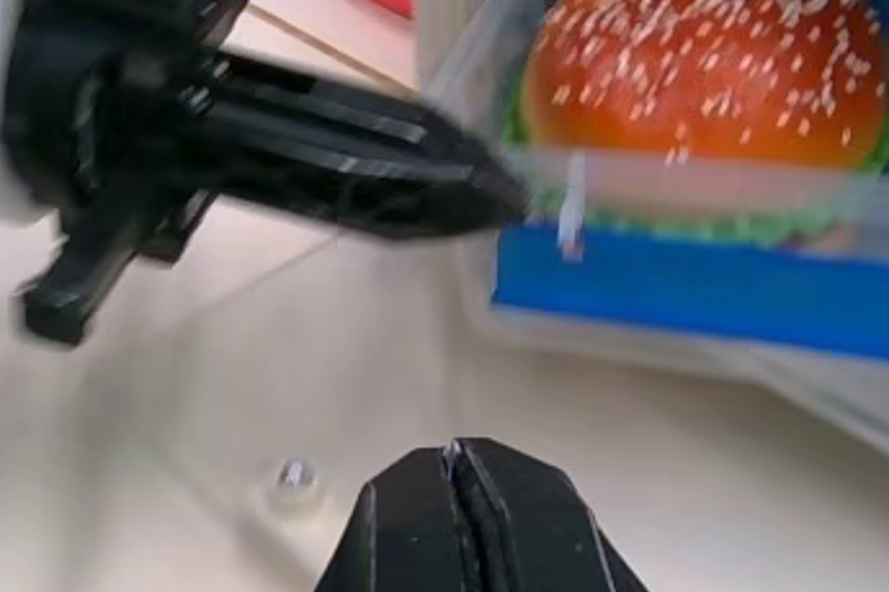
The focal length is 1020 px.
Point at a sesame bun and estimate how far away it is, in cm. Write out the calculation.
Position in the image: (709, 39)
Endpoints: (540, 36), (882, 52)
Size in the image = sqrt((882 - 540)^2 + (52 - 36)^2) = 342 px
Real size: about 8.4 cm
Depth = focal length * real size / size in the image = 1020 * 8.4 / 342 = 25.1 cm
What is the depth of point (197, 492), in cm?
28.1
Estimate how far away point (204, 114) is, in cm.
20.6
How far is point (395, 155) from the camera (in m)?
0.205
